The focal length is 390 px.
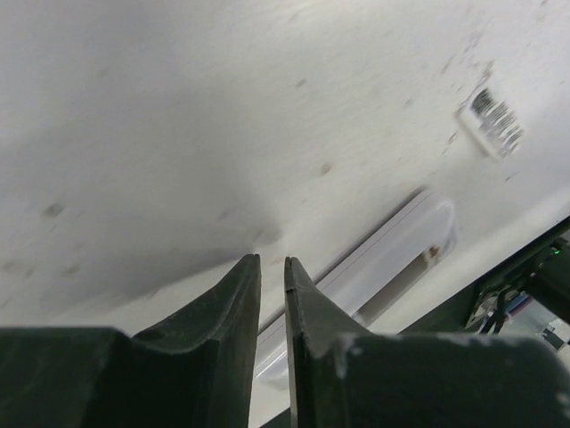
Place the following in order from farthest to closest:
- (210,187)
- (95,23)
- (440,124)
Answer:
(440,124) → (210,187) → (95,23)

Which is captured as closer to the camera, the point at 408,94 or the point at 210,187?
the point at 210,187

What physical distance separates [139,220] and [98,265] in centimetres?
2.0

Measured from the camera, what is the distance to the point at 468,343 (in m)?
0.03

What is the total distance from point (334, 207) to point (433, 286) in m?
0.16

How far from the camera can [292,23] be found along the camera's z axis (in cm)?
11.0

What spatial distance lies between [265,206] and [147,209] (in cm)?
4.4

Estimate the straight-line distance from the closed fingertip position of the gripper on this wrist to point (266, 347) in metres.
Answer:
0.06

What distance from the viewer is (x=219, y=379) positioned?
68mm

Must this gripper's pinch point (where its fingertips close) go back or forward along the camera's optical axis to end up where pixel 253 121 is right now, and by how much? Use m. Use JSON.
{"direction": "back", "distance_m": 0.027}

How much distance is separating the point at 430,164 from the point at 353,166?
54 mm

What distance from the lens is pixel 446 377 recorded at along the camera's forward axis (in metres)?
0.03

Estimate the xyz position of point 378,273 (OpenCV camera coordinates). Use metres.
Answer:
(0.046, 0.029, 0.190)

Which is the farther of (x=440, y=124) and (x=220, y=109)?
(x=440, y=124)

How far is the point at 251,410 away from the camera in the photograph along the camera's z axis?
0.799 feet

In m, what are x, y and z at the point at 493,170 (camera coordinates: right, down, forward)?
(0.126, -0.026, 0.231)

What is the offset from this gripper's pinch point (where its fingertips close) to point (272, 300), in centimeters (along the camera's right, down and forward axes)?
(-0.1, 2.2, 3.5)

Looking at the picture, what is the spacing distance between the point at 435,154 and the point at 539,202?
17.9 centimetres

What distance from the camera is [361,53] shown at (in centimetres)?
12.9

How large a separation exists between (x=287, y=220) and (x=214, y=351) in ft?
0.32

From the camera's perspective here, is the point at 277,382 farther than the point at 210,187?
Yes

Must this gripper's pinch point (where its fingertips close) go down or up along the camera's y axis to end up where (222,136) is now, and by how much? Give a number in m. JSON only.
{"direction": "up", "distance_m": 0.042}

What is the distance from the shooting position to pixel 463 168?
0.21 metres

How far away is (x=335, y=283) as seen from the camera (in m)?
0.19

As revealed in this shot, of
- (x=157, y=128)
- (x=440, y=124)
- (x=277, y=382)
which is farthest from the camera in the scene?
(x=277, y=382)

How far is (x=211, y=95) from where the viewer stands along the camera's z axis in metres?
0.11

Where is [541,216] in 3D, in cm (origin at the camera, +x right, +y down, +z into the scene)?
(22.3, 0.2, 33.2)
